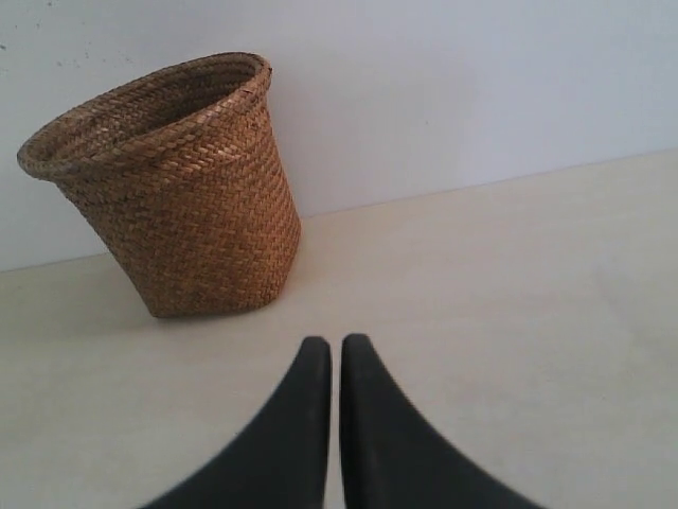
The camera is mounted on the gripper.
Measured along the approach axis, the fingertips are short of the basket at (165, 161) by 35.9 centimeters.
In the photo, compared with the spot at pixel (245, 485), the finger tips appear higher.
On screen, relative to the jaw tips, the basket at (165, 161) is higher.
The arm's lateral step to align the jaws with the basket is 14.8 centimeters to the left.
